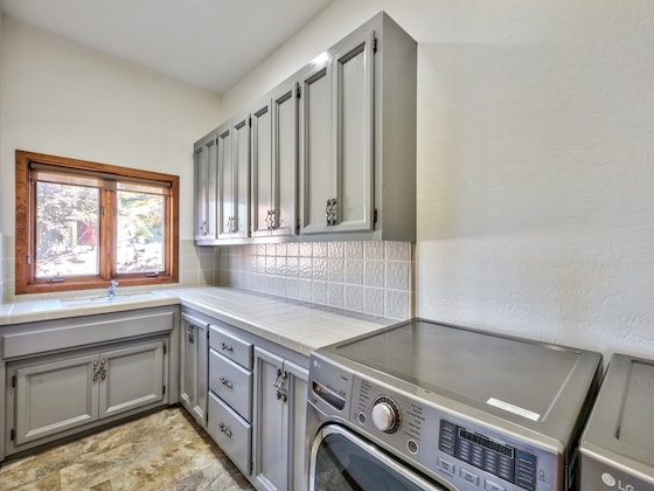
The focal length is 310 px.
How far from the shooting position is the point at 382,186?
1304mm

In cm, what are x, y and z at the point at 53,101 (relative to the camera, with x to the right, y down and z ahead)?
(-198, -104, 228)

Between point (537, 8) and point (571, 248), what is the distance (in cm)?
91

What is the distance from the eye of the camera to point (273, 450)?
4.65 feet

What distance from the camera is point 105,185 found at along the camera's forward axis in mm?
2507

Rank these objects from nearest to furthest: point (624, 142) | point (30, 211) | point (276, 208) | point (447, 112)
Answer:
point (624, 142)
point (447, 112)
point (276, 208)
point (30, 211)

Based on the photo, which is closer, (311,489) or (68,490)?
(311,489)

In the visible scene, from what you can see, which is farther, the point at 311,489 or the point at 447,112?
the point at 447,112

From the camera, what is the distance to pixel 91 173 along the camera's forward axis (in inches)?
96.1

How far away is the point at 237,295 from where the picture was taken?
96.9 inches

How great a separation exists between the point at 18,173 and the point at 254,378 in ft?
7.12

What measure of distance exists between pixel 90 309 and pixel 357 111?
79.2 inches

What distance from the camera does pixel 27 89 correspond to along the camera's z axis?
2180mm

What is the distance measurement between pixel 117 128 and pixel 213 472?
2.59m

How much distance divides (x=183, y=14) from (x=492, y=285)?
2.45 m

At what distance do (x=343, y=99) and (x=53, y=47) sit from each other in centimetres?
234

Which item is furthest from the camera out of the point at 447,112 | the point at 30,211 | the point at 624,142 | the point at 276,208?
the point at 30,211

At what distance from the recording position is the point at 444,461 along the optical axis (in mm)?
656

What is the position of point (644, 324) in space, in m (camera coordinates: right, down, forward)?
(0.98, 0.24, 0.92)

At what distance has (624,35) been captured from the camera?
953mm

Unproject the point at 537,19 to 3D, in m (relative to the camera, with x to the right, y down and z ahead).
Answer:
(0.80, -0.85, 1.13)

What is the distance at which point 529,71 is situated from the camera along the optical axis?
1.15 meters

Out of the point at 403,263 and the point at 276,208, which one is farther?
the point at 276,208
